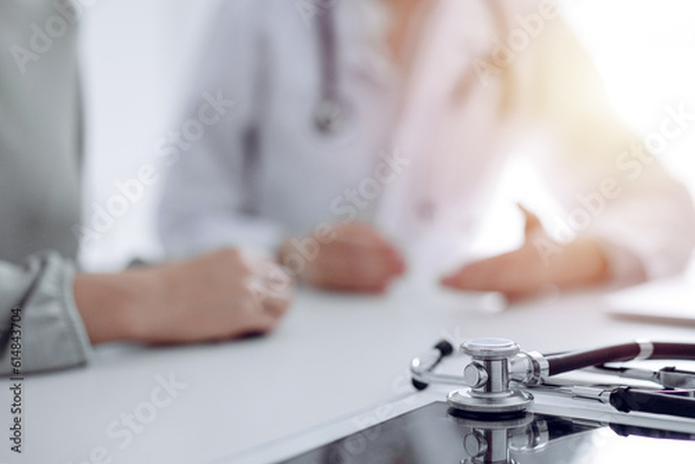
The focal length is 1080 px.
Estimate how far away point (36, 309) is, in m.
0.691
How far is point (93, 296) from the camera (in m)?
0.740
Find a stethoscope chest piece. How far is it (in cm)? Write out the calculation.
Location: (488, 379)
Opposite edges: (488, 413), (489, 338)
Span in the image = √((489 - 488)² + (413 - 338)²) = 75 px
Physical span ≈ 3.8 cm
Depth = focal length × physical span / span in the image = 1080 × 3.8 / 75 = 54.7 cm
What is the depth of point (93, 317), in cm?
73.2
